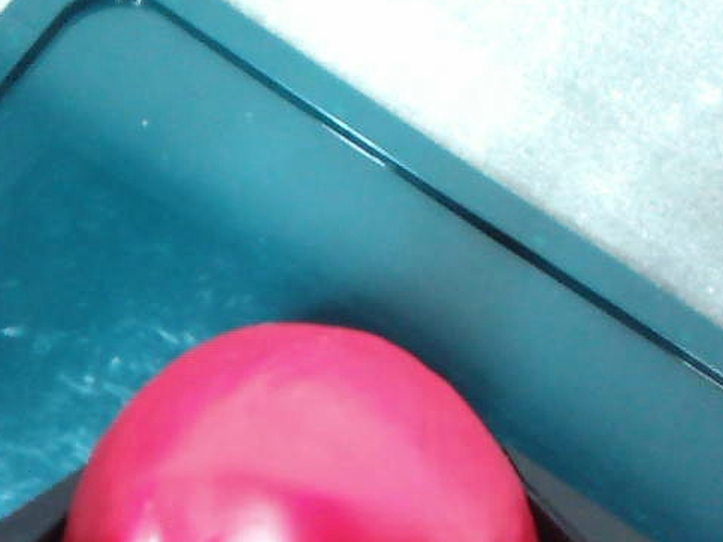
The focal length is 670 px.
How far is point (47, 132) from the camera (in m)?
0.16
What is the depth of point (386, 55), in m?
0.17
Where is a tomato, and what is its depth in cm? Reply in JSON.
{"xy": [299, 468], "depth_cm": 8.1}
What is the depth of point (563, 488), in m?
0.11
